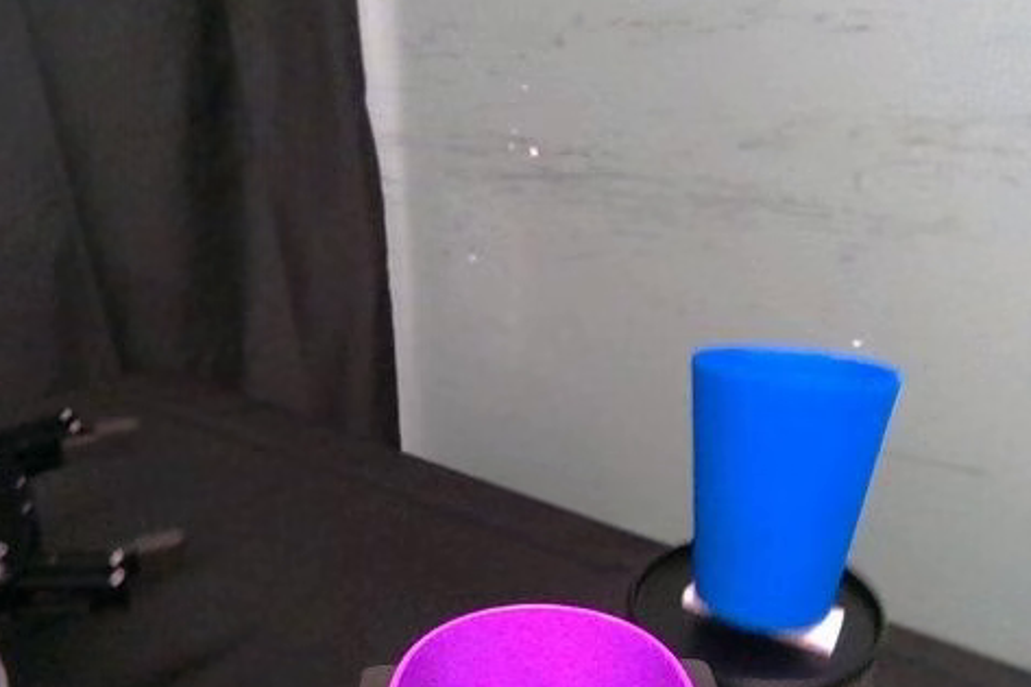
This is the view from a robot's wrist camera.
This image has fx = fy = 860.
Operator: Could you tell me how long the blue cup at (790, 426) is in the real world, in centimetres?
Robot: ~9.1 centimetres
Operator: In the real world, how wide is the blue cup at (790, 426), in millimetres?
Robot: ~49 millimetres
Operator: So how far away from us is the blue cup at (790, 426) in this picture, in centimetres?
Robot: ~24.5 centimetres
